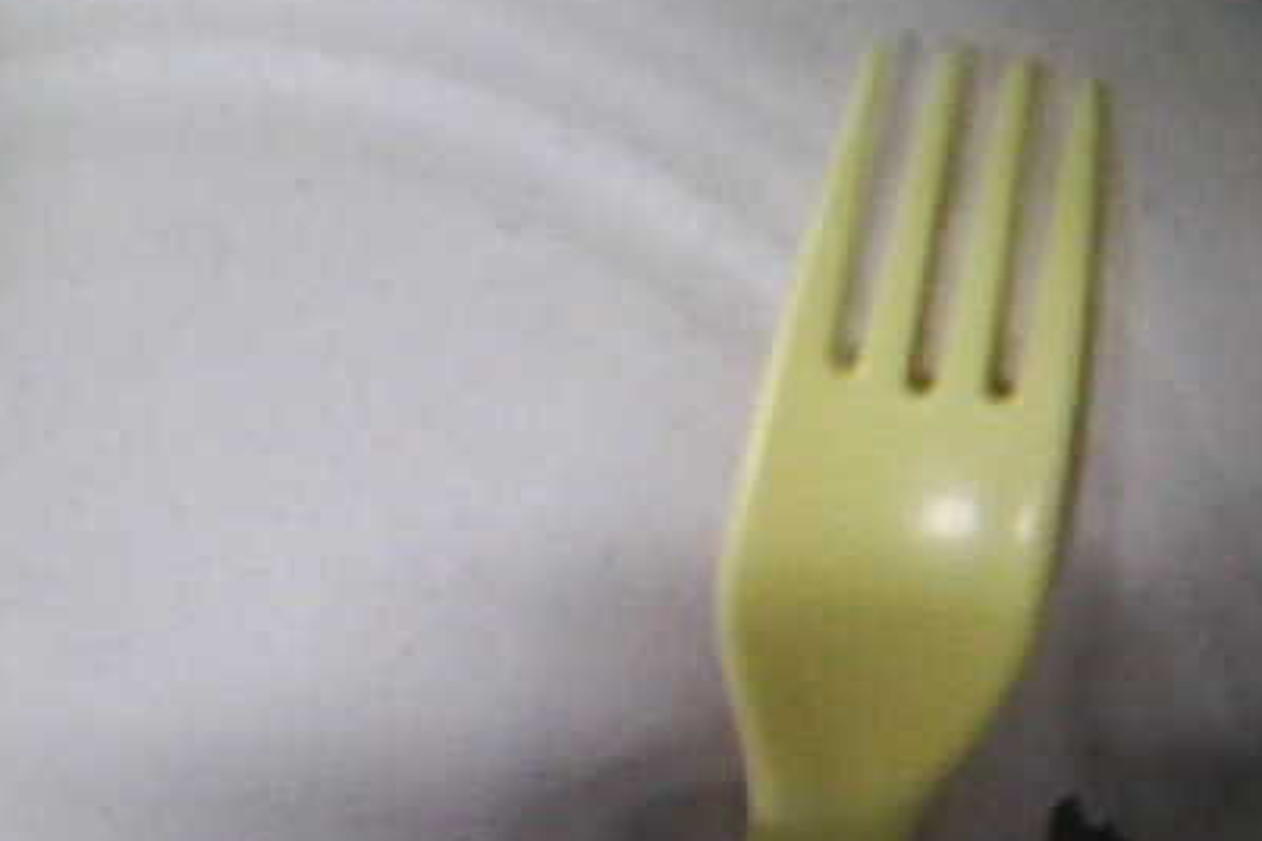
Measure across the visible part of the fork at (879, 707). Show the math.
Actual size ≈ 2.0 cm
Edge pixels: (727, 670), (983, 732)
Size in pixels = √((983 − 727)² + (732 − 670)²) = 263 px
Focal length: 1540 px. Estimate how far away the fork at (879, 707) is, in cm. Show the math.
Depth = focal length × actual size / size in pixels = 1540 × 2.0 / 263 = 11.7 cm
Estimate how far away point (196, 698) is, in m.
0.130
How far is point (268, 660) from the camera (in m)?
0.129
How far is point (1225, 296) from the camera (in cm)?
11.7
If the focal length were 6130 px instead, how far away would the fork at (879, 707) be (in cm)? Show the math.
Depth = focal length × actual size / size in pixels = 6130 × 2.0 / 263 = 46.6 cm
